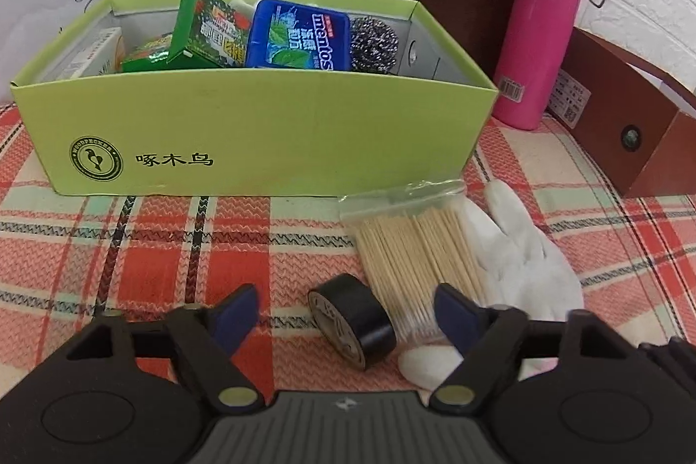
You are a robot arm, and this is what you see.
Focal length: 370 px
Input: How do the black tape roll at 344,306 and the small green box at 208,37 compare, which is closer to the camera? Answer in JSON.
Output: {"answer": "black tape roll"}
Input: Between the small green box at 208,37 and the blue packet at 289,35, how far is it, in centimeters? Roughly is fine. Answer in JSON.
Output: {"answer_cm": 6}
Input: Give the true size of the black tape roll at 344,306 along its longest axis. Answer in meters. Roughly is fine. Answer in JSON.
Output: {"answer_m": 0.04}
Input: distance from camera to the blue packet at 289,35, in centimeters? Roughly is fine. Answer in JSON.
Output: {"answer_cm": 17}
